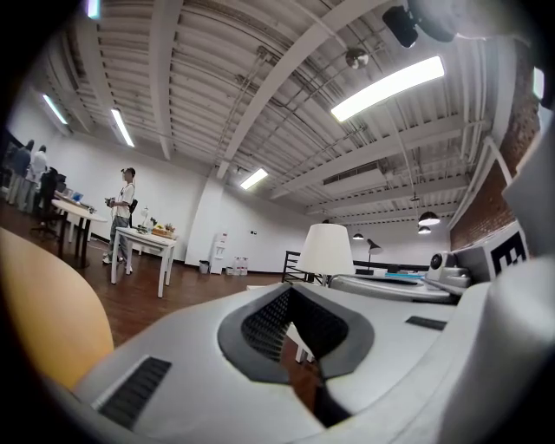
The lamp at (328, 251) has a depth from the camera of 0.4 meters.
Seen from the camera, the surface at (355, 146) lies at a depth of 2.0 meters.
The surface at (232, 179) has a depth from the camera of 3.6 meters.
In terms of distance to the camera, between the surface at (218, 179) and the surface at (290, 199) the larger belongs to the surface at (290, 199).
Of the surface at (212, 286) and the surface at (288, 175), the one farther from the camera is the surface at (288, 175).
